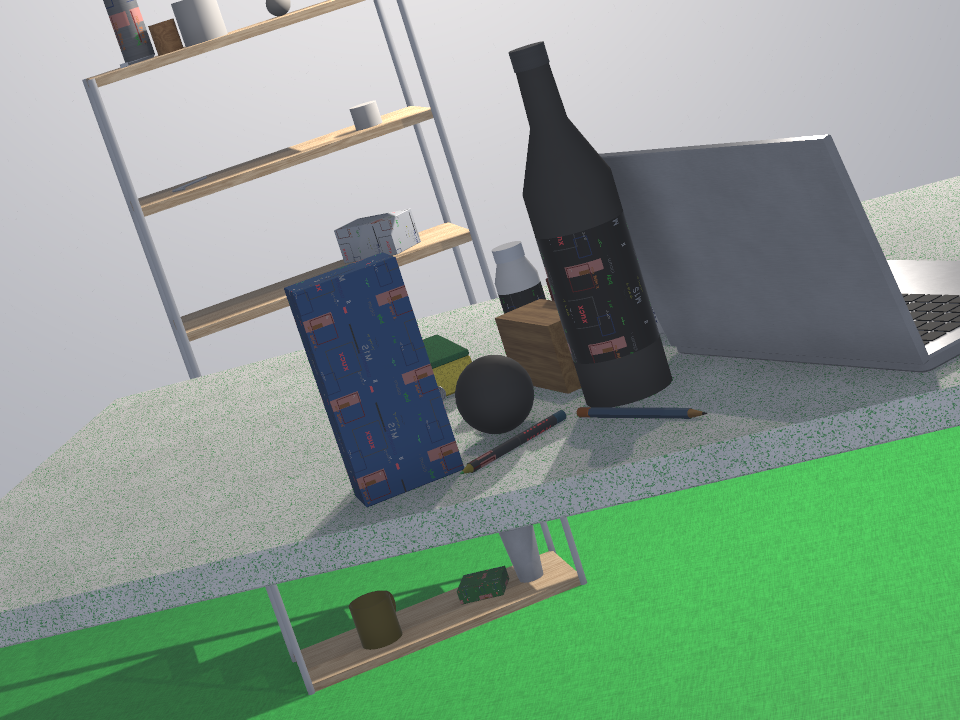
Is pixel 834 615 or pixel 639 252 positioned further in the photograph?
pixel 834 615

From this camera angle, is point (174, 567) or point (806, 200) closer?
point (806, 200)

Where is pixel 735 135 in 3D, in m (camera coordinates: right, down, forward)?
(0.736, -0.647, 5.152)

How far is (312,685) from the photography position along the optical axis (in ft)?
10.402

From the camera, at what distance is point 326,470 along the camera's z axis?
5.135 ft

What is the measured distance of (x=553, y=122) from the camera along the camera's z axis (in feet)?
4.737

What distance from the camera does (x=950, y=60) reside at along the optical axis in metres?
5.290

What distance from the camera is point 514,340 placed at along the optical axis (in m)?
1.621

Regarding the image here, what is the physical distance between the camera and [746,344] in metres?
1.484

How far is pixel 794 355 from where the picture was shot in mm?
1440

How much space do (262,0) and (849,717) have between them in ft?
9.477

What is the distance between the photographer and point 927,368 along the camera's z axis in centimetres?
132.0

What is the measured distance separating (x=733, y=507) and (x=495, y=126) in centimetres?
185.9

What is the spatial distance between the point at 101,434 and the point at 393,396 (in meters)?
0.671

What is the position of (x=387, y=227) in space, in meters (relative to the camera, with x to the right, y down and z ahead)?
(-0.161, -0.231, 3.113)

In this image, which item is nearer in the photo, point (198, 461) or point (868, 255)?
point (868, 255)

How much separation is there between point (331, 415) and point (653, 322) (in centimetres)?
28.0
